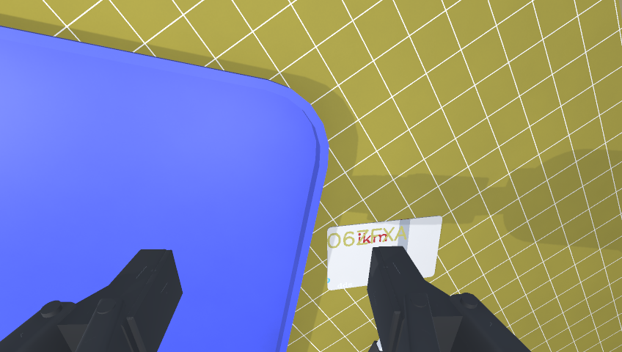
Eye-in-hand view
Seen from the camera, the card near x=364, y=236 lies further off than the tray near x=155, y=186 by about 38 mm.
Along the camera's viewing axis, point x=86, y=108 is 153 mm out.
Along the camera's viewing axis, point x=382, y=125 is 185 mm out.
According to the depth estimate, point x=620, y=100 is 207 mm from the camera.
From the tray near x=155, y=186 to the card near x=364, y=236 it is 139 mm.
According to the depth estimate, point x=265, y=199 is 186 mm from the camera.
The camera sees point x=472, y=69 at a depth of 182 mm.
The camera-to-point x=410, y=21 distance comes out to 167 mm.
